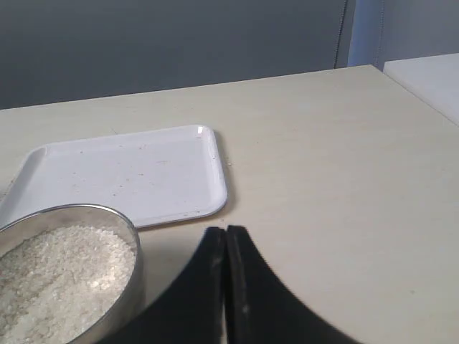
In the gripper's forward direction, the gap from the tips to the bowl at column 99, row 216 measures 17.9 cm.
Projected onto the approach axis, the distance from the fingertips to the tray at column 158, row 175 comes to 31.5 cm.
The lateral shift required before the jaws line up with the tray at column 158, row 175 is 8.5 cm left.
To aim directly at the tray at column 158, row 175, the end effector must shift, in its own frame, down.
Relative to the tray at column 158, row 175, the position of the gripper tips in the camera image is lower.
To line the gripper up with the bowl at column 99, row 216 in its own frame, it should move 11.3 cm left and 8.8 cm down.
